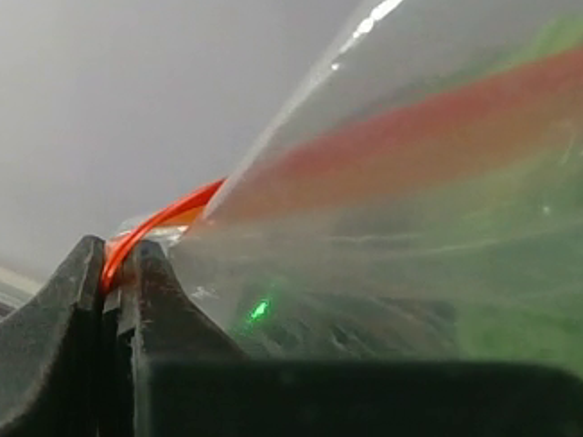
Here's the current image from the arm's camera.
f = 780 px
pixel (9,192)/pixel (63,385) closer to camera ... pixel (63,385)
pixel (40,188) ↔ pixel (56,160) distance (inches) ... 1.6
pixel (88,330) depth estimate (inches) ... 4.4
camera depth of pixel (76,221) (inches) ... 31.3
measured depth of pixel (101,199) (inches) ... 30.7
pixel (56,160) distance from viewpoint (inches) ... 30.2
